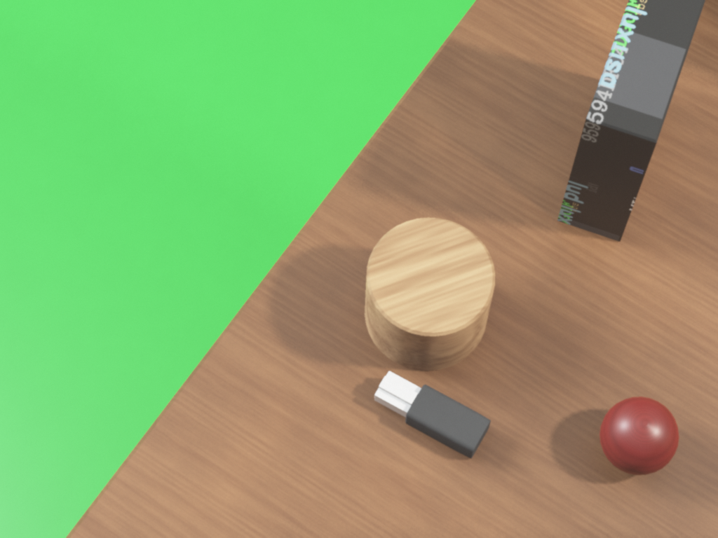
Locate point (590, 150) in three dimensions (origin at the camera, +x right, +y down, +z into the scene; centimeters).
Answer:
(8.8, -4.5, 67.3)

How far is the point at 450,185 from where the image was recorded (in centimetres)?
74.3

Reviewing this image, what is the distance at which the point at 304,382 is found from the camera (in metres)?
0.707

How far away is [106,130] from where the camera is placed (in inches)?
70.48

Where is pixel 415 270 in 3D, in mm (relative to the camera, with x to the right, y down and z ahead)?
(22, 1, 683)

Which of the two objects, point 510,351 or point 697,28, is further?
point 697,28

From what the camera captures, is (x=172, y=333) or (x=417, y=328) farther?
(x=172, y=333)

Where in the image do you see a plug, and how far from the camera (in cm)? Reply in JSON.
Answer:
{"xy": [434, 414], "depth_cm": 69.0}

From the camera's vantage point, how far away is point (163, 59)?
71.80 inches

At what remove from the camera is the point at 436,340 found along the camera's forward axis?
0.677 metres

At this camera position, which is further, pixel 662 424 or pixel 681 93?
pixel 681 93

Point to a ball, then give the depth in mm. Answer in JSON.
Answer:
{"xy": [639, 436], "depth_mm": 669}

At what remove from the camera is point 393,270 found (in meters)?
0.683

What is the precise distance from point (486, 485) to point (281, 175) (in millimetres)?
1104

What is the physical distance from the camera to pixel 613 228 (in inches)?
28.49

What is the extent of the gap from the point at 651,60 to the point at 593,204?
73 millimetres

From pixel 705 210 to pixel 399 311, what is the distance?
15.1 centimetres

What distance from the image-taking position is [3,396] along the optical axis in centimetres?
167.7

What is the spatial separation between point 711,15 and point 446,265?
0.190 m
